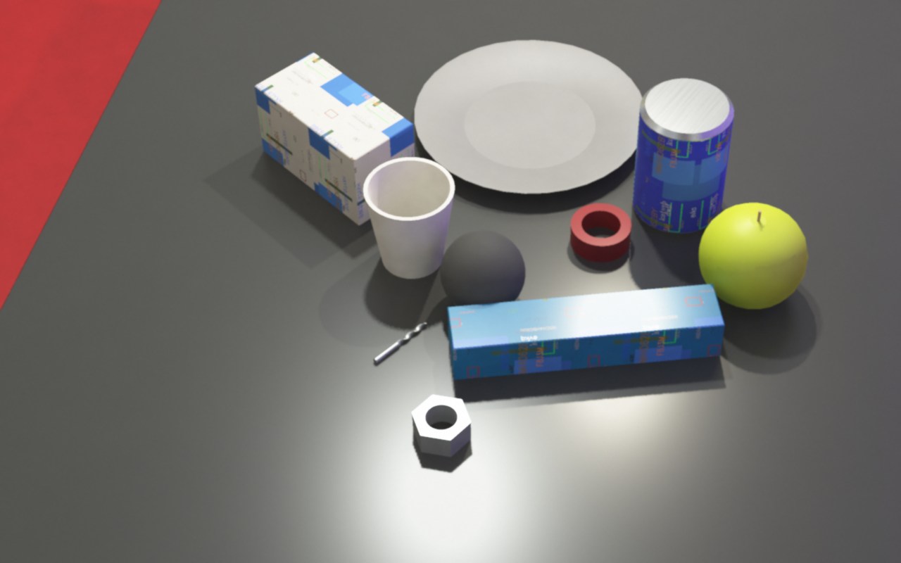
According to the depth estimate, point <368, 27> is 1.59 meters from the camera.
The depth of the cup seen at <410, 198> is 1.38 meters.
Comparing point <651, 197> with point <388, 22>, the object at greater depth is point <388, 22>.
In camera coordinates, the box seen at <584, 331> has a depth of 1.28 meters.
